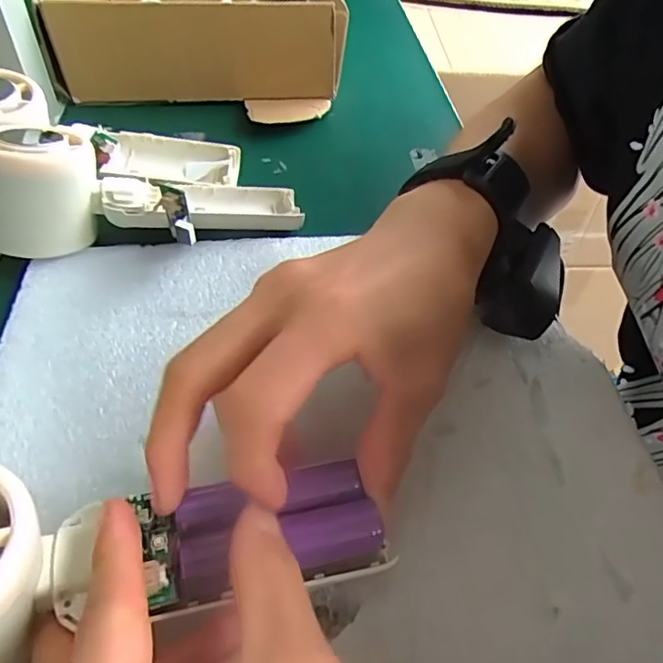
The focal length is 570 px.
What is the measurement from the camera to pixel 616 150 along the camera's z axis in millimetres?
264

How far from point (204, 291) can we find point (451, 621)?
186mm

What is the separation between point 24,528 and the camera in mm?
167

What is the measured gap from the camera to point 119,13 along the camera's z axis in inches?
14.79

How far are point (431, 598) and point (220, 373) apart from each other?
11.1 centimetres

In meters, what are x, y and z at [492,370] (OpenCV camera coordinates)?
(0.077, 0.019, 0.270)

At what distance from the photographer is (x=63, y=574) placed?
178 mm

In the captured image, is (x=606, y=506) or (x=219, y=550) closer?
(x=219, y=550)

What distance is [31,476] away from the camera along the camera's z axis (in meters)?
0.231

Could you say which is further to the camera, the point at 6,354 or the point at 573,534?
the point at 6,354

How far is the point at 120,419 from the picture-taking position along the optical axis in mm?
249

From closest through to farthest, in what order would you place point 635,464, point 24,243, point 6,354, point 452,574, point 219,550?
point 219,550 < point 452,574 < point 635,464 < point 6,354 < point 24,243

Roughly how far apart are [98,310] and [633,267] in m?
0.253

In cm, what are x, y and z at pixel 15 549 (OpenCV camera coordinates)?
(-8.4, 5.8, 16.4)

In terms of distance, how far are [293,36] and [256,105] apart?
0.057 meters

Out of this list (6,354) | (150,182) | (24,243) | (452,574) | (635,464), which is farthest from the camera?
(150,182)

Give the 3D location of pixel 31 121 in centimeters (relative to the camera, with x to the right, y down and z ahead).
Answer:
(-16.3, -11.5, 31.8)

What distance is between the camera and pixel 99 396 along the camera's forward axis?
0.256m

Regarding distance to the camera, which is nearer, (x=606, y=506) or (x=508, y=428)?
(x=606, y=506)

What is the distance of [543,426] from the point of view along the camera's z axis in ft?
0.826

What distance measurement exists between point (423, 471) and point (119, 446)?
0.124m

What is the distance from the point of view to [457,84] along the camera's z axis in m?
0.649

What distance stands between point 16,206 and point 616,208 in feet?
0.941
